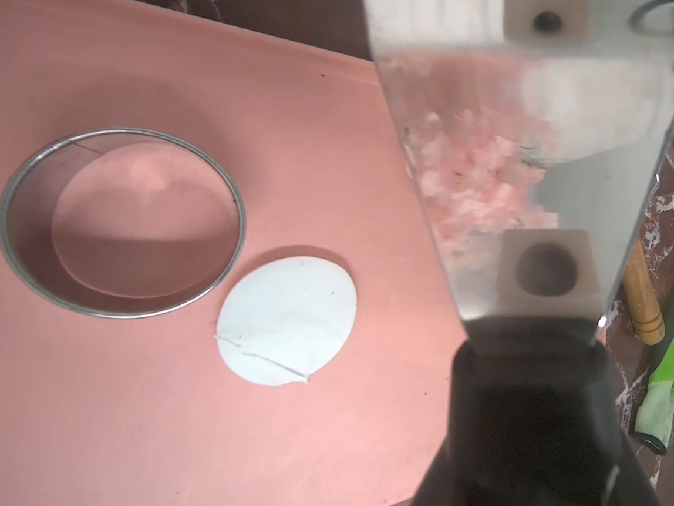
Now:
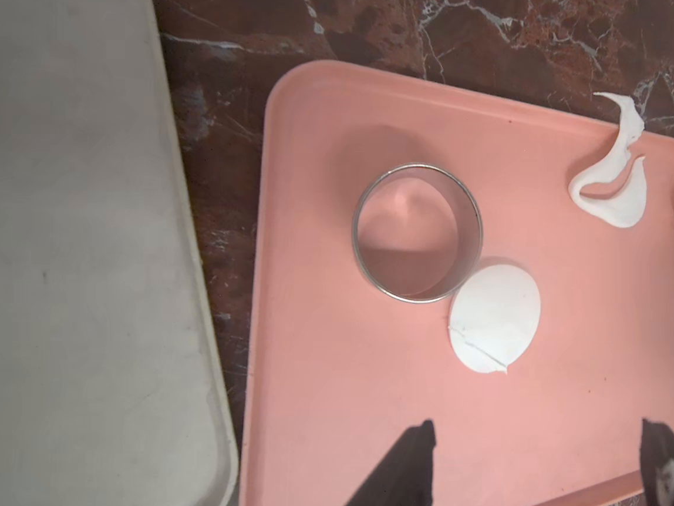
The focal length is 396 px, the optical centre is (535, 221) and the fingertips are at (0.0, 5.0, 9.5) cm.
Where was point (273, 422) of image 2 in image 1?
out of view
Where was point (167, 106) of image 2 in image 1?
out of view
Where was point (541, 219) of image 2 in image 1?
[364, 199]
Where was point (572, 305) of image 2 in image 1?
[406, 299]
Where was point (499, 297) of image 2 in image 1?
[294, 296]
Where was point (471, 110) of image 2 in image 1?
[258, 56]
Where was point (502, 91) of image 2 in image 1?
[312, 36]
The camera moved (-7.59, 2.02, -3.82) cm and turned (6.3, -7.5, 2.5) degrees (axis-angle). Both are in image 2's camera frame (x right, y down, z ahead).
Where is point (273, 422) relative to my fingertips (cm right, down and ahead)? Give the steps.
Same point in image 1: out of view, so can't triangulate
Depth ≈ 20.1 cm
Right of the camera ≈ -13.3 cm
Down from the camera ≈ 9.6 cm
From the fingertips = (right, down, depth) - fingertips = (-13.3, 9.6, 20.1) - (0.0, 5.0, 9.5) = (-13.3, 4.6, 10.6) cm
Would closing now pinch that exact spot? no
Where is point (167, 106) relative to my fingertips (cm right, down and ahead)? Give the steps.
Same point in image 1: out of view, so can't triangulate
Depth ≈ 18.6 cm
Right of the camera ≈ -17.3 cm
Down from the camera ≈ -5.1 cm
From the fingertips = (right, down, depth) - fingertips = (-17.3, -5.1, 18.6) - (0.0, 5.0, 9.5) = (-17.3, -10.1, 9.1) cm
Would closing now pinch that exact spot? no
